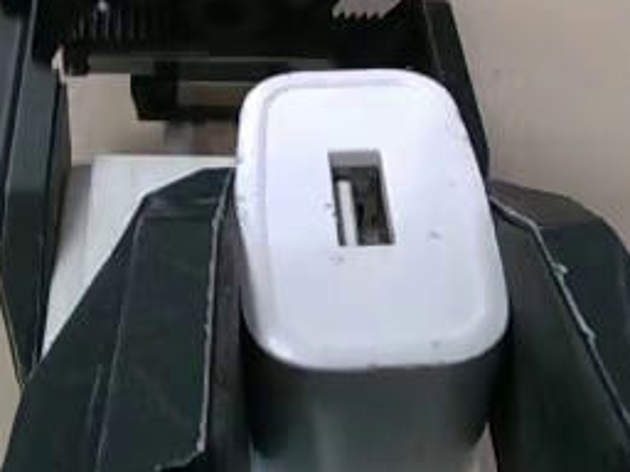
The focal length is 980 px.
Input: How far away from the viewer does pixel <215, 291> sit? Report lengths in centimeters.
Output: About 7.2 cm.
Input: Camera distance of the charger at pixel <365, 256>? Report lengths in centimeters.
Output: About 8.3 cm.
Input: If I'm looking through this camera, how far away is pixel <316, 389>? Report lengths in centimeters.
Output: About 7.9 cm.
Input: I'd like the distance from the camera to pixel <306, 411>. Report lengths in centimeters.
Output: About 8.1 cm.
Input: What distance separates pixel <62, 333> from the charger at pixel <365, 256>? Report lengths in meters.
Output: About 0.027 m.
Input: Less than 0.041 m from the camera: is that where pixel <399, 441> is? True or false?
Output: False.
